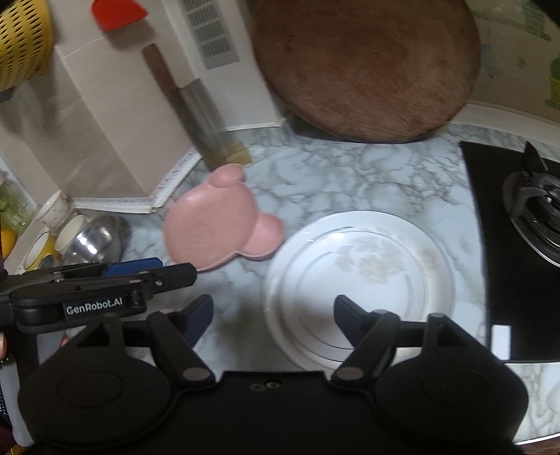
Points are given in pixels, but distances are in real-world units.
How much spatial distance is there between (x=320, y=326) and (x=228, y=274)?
0.149 m

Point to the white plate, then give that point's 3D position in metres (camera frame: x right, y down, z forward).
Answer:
[360, 276], at (0.095, 0.043, 0.277)

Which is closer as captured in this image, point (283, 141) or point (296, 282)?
point (296, 282)

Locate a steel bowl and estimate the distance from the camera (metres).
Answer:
(94, 242), 0.470 metres

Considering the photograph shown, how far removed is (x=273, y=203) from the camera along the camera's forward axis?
16.27 inches

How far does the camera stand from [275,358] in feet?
0.841

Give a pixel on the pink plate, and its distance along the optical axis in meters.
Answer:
(216,230), 0.407 meters

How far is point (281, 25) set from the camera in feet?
1.006

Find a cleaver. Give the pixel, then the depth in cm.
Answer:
(195, 104), 43.5 cm

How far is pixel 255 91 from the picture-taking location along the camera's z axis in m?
0.440

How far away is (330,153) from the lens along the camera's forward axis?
46.3 cm

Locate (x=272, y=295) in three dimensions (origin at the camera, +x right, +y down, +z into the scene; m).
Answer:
(-0.001, 0.062, 0.274)

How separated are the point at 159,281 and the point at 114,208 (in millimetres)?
412

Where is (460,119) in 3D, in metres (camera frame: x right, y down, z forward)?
(0.405, -0.257, 0.419)

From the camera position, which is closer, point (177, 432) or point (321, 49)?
point (177, 432)

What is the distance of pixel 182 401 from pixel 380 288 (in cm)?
25.1

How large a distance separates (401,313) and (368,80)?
13.82 inches

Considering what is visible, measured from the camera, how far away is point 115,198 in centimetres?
46.5

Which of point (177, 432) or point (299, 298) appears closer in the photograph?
point (177, 432)

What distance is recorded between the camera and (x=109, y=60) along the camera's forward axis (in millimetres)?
269

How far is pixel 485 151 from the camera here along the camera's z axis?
1.148 ft
